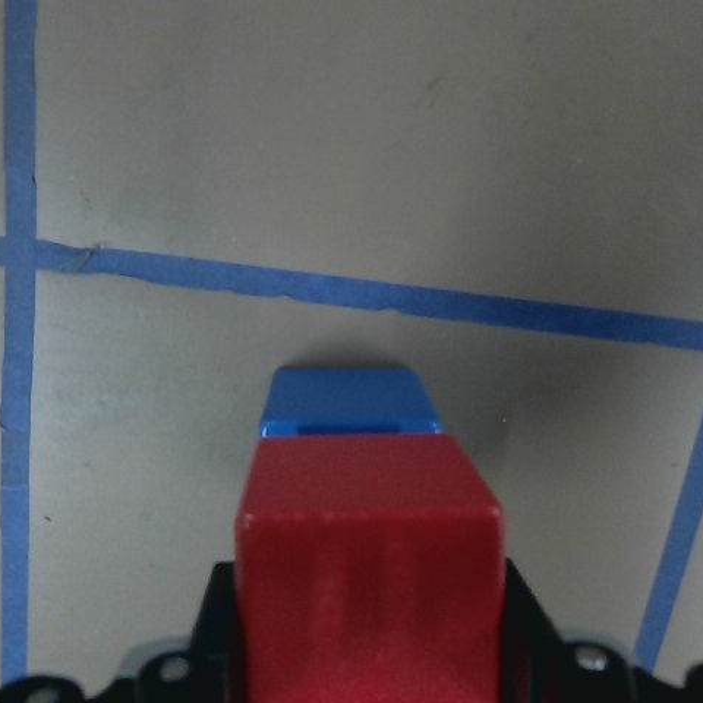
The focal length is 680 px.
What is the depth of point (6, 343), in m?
0.230
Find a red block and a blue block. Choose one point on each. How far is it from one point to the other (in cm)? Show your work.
Red block: at (371, 533), depth ≈ 12.9 cm
Blue block: at (312, 402), depth ≈ 19.9 cm
Difference across the image ≈ 2.2 cm
Depth difference = 19.9 − 12.9 = 7.0 cm
Straight-line distance = √(difference across the image² + depth difference²) = √(2.2² + 7.0²) = 7.3 cm
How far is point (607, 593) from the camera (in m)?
0.251
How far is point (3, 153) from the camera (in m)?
0.214
